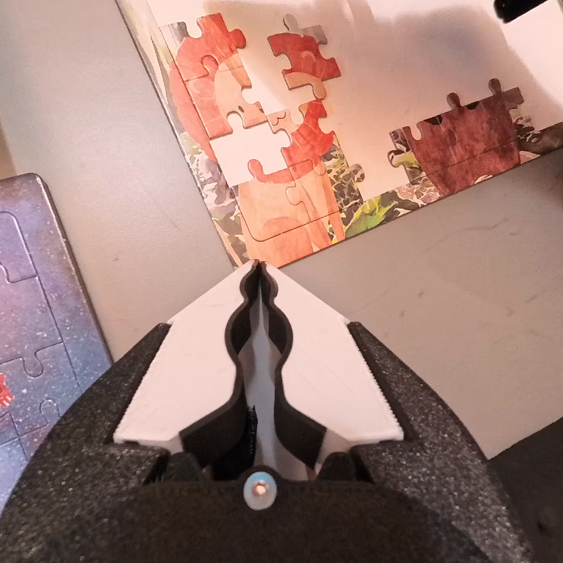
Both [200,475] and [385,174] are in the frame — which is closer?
[200,475]

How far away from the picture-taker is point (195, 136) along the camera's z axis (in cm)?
15.6

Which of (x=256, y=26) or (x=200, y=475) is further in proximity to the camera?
(x=256, y=26)

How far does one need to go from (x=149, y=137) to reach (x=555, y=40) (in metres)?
0.281

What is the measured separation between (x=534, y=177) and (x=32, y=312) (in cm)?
29.5

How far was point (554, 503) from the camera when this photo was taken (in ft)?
0.532

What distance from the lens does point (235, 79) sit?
166mm

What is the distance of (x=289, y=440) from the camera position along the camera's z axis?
74 mm

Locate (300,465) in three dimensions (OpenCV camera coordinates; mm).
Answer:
(9, 93, 150)

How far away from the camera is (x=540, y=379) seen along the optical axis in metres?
0.194

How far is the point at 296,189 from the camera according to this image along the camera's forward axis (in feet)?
0.548

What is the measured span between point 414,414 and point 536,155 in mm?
227

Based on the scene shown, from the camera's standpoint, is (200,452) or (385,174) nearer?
(200,452)

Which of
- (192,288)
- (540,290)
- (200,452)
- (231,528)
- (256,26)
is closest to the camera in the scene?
(231,528)

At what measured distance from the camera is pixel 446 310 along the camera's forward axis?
0.182 meters

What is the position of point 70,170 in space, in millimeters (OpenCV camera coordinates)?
(-99, -52, 139)

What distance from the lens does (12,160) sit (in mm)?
134

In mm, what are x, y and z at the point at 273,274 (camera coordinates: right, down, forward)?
(-4, -2, 122)

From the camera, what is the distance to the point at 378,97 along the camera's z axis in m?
0.187

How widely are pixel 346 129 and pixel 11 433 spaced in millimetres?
219

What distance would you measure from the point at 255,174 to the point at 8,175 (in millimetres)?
114

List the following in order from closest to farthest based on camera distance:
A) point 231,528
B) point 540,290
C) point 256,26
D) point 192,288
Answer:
point 231,528 < point 192,288 < point 256,26 < point 540,290

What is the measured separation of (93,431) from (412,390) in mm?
73
